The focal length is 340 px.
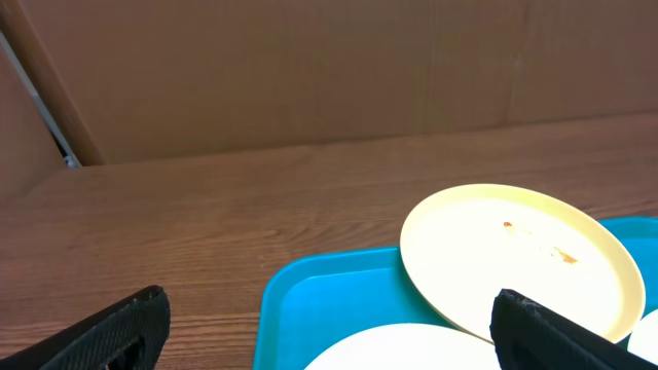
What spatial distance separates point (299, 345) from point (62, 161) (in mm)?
652

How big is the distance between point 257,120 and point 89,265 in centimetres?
33.4

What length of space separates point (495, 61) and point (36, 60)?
0.765m

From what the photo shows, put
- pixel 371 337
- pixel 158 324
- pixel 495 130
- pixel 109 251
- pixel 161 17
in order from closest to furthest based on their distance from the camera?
pixel 158 324, pixel 371 337, pixel 109 251, pixel 161 17, pixel 495 130

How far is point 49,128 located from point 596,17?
95.1 cm

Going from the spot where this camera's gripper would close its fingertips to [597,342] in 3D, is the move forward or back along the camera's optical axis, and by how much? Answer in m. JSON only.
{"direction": "back", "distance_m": 0.031}

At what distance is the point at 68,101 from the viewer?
0.601 m

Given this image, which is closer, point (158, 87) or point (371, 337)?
point (371, 337)

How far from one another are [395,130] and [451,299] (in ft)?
1.239

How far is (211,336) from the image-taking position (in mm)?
284

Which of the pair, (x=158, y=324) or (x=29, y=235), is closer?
(x=158, y=324)

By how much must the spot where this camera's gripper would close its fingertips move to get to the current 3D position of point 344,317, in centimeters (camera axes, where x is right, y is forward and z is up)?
(1.3, 18.9, -7.8)

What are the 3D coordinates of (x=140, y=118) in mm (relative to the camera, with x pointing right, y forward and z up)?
(-348, 608, 123)

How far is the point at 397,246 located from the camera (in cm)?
33.2

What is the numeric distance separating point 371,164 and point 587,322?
1.094ft

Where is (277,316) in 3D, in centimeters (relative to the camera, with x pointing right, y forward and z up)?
(-4.6, 29.0, -11.3)

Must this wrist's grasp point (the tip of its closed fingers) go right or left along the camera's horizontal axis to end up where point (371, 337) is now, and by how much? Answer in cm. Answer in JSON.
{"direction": "right", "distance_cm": 3.1}

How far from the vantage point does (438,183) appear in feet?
1.501

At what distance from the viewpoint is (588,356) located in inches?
2.42

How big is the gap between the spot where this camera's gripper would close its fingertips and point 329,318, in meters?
0.206

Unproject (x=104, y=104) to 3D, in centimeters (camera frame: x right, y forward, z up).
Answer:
(-40.8, 59.7, 14.7)

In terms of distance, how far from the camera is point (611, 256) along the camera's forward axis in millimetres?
283

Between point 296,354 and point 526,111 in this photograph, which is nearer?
point 296,354

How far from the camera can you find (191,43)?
53.0 centimetres

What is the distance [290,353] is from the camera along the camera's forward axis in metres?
0.262

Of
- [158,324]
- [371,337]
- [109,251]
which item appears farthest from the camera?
[109,251]

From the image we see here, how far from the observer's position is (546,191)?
413 millimetres
